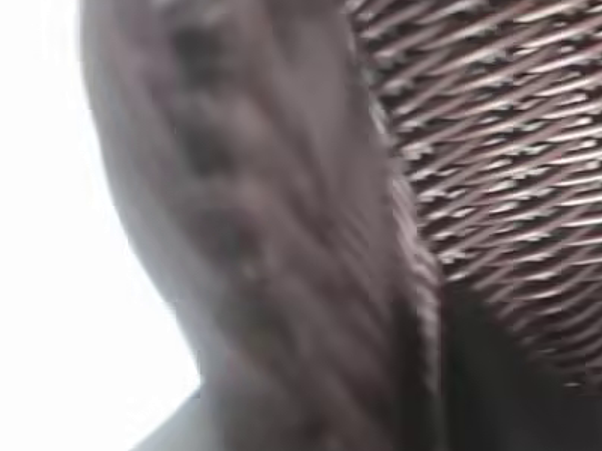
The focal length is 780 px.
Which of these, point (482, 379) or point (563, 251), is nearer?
point (482, 379)

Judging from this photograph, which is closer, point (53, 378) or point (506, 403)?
point (506, 403)

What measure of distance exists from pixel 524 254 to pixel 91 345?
0.390 ft

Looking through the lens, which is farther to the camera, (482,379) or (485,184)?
(485,184)

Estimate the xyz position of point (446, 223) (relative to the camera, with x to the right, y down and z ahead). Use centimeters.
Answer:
(4.0, -0.1, 21.1)

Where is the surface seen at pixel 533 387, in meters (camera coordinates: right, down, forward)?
(0.027, 0.019, 0.090)

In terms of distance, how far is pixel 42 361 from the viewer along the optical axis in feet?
0.69

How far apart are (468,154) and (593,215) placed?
0.04 m

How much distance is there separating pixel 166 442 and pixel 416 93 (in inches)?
5.41

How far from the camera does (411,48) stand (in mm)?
197

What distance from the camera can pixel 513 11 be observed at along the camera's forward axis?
0.639 ft

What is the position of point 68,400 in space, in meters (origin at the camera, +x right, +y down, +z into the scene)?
(-0.060, 0.045, 0.216)

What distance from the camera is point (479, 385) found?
95mm

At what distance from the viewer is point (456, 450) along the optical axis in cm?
10.8

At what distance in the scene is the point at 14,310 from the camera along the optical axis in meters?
0.20

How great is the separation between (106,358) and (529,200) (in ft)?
0.39

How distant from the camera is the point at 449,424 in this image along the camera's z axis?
0.10 metres

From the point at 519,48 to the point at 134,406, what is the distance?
14.0 cm

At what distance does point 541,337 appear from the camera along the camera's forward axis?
0.742 ft

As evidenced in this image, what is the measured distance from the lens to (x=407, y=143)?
0.20m

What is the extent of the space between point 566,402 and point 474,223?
0.418 ft
